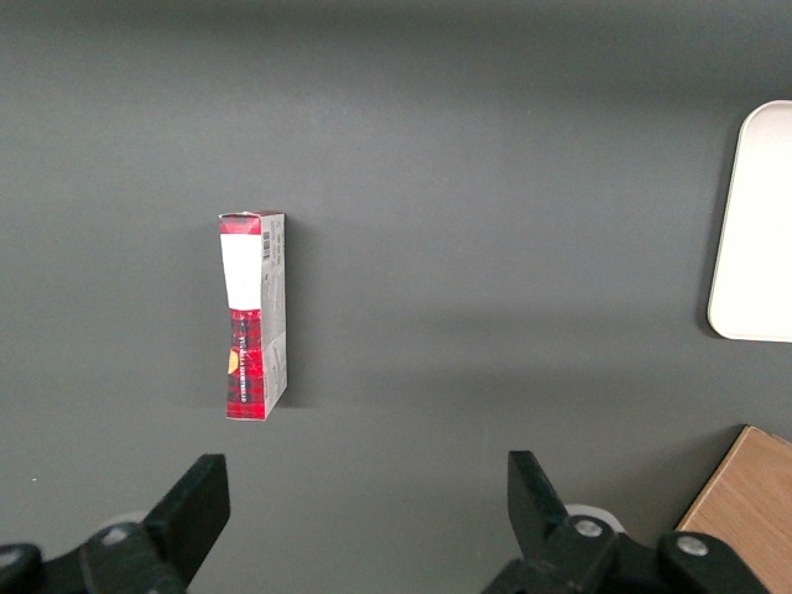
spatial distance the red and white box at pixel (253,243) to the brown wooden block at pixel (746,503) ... 23.5 inches
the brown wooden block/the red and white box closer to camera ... the red and white box
